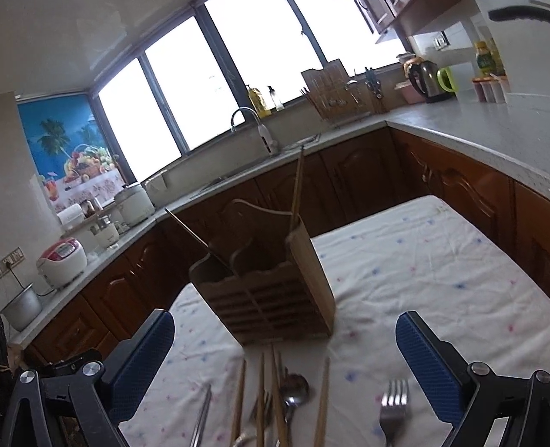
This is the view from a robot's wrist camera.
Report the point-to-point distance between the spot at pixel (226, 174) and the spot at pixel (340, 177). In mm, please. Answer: ~973 mm
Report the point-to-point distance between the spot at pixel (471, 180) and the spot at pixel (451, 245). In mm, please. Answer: ~233 mm
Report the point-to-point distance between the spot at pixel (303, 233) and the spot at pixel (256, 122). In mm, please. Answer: ~1632 mm
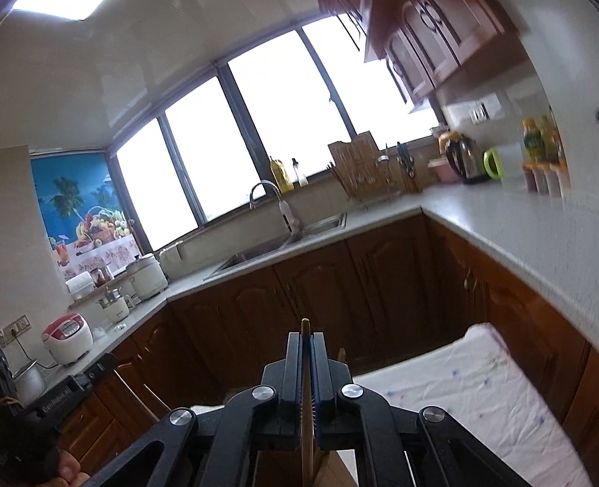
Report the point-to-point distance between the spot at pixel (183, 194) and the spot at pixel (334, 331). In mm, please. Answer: ~1580 mm
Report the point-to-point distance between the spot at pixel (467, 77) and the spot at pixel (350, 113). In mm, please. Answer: ~979 mm
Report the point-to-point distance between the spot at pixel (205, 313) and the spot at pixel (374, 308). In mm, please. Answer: ~887 mm
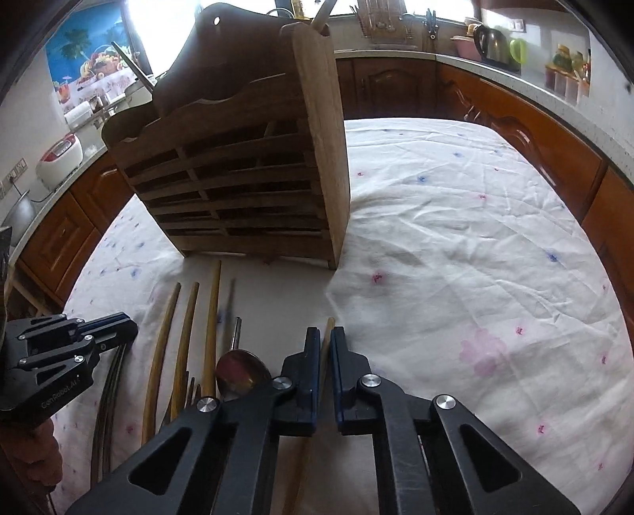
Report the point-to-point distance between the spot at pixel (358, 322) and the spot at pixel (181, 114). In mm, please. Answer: ~142 mm
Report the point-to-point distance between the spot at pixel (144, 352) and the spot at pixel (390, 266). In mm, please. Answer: ~185 mm
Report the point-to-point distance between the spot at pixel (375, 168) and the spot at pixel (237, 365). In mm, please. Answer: ~206 mm
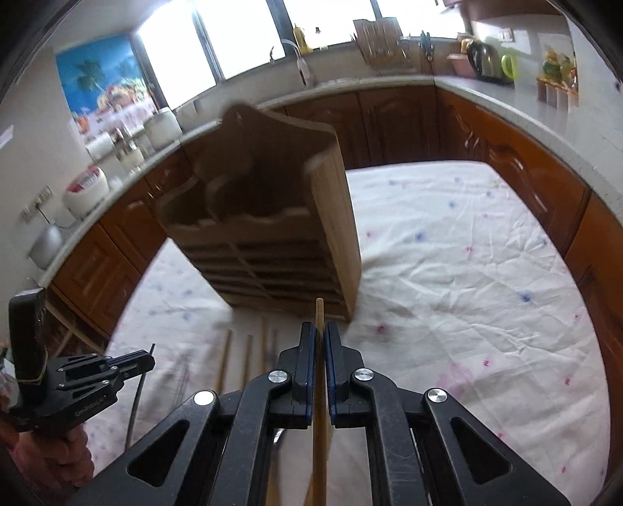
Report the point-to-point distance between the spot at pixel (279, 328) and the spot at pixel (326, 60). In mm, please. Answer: ~1636 mm
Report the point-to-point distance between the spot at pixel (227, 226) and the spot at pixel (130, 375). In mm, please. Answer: ~173 mm
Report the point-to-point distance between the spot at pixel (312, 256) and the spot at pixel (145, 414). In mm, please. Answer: ~257 mm
